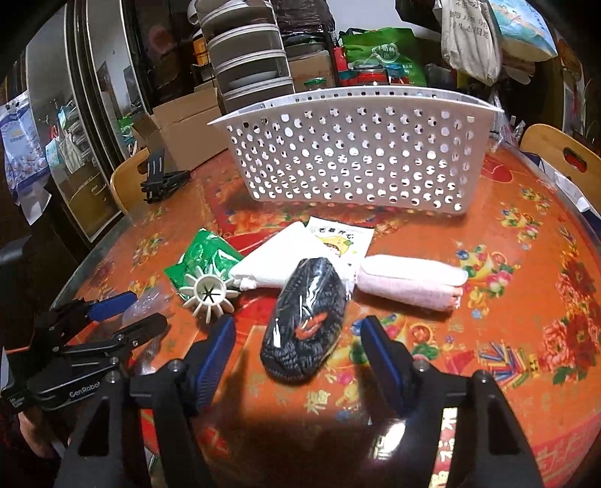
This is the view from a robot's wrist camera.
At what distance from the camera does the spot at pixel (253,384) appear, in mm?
About 133 millimetres.
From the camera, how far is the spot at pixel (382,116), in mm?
About 148 millimetres.
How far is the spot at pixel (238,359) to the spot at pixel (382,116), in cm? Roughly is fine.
About 21 centimetres.
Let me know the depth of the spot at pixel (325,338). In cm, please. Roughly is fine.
About 11 centimetres.
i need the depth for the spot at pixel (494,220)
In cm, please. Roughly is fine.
About 19 centimetres.
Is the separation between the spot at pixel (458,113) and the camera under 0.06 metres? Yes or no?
No.
